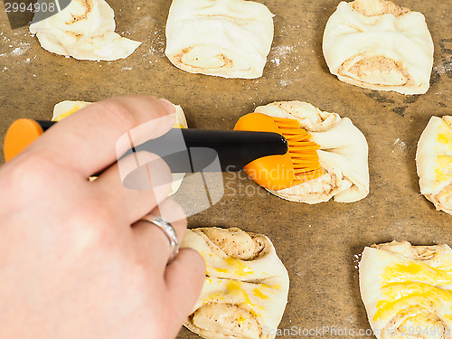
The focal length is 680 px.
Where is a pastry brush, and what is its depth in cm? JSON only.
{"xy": [218, 148], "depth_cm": 36.7}
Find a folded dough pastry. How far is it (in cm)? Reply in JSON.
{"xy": [77, 106], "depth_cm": 44.7}
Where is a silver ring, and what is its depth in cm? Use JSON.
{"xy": [167, 233], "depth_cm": 29.0}
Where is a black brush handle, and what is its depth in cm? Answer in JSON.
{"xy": [210, 148], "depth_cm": 36.1}
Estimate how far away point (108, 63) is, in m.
0.487
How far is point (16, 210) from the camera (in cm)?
26.5
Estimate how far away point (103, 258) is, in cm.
26.9
